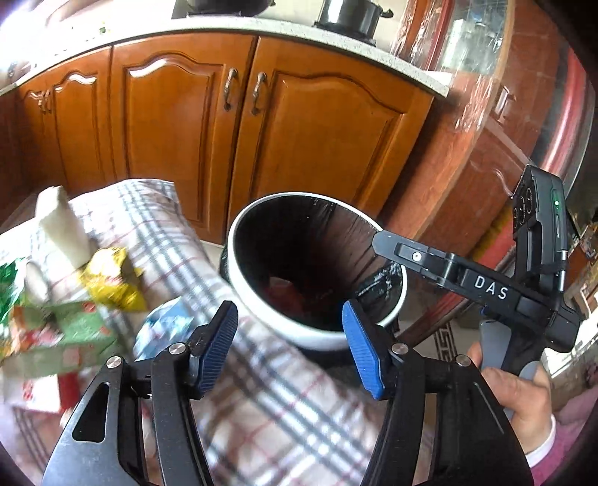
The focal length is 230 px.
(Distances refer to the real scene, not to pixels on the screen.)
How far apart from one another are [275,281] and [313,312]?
3.17 inches

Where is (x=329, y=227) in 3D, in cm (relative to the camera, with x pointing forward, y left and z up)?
(33.8, -6.0, 2.8)

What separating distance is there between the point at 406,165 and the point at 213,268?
69.6cm

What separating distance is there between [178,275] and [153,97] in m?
0.58

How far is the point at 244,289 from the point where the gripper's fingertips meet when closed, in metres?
0.07

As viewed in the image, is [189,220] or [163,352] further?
[189,220]

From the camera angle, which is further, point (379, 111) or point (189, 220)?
point (189, 220)

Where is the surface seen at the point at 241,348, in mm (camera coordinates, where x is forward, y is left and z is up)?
(164, 36, -79)

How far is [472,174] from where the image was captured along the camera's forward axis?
396 millimetres

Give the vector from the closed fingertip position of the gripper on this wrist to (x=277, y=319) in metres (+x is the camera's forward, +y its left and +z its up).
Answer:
(0.047, 0.008, -0.024)

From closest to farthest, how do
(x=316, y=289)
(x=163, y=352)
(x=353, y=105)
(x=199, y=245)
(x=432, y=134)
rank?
(x=163, y=352), (x=199, y=245), (x=316, y=289), (x=353, y=105), (x=432, y=134)

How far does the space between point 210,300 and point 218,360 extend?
0.345 ft

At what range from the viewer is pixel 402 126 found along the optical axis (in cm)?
47.5

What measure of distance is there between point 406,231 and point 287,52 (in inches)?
22.54

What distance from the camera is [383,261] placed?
0.937 ft

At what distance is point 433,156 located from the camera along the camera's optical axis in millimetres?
520

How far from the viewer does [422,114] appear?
17.36 inches

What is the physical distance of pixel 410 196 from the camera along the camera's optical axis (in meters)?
0.62

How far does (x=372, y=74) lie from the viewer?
0.40m

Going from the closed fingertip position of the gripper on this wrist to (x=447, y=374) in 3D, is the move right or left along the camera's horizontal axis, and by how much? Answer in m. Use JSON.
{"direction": "right", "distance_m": 0.058}

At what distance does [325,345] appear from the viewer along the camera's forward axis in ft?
0.60

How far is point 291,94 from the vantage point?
46.4 centimetres

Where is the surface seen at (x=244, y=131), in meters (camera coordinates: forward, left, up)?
(0.534, 0.112, 0.292)

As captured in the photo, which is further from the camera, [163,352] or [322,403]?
[322,403]

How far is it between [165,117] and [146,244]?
50.6 centimetres

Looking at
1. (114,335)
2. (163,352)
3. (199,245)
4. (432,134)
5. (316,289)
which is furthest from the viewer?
(432,134)

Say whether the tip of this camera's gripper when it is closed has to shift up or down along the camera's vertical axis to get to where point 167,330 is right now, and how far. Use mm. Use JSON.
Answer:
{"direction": "down", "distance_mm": 20}
